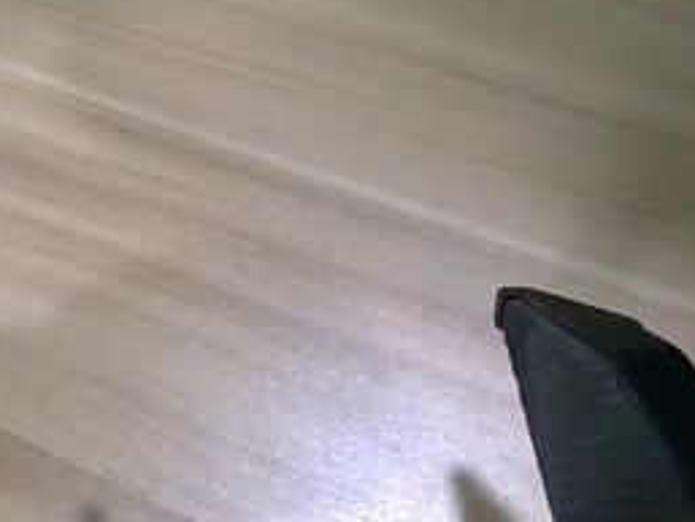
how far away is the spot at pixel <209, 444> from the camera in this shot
about 24.2 centimetres
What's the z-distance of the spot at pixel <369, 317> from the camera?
about 25.2 centimetres
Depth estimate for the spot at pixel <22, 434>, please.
about 24.3 centimetres
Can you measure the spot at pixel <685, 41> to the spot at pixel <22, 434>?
about 18.4 centimetres
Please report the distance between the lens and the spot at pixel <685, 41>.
about 27.3 centimetres
